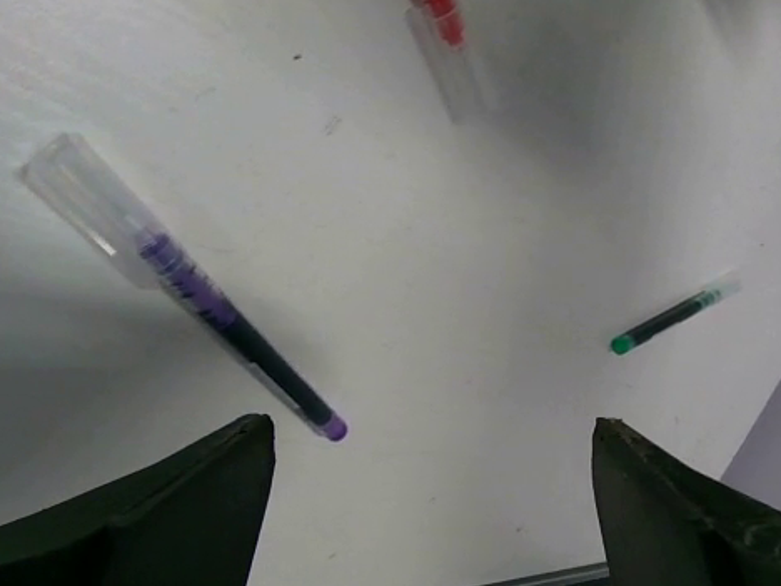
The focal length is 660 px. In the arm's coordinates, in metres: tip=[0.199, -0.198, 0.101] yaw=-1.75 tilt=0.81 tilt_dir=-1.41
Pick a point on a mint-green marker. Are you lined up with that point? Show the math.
Mint-green marker: at (726, 284)
Going straight down, the gripper lands at: (237, 289)
Error right in the picture: about 0.352 m
Error up in the picture: about -0.138 m
Picture right, in the arm's axes = (cos(yaw), sin(yaw)) = (cos(-1.75), sin(-1.75)) = (-0.178, -0.984)
Picture up, in the arm's axes = (-sin(yaw), cos(yaw)) = (0.984, -0.178)
Move = error right * picture right + error up * picture up = 0.352 * (-0.178, -0.984) + (-0.138) * (0.984, -0.178) = (-0.198, -0.322) m
Target = tip + move = (0.199, -0.198) + (-0.198, -0.322) = (0.001, -0.520) m
Distance to move = sqrt((-0.198)^2 + (-0.322)^2) = 0.378 m
Lined up (within 0.02 m)? 0.378 >= 0.02, so no
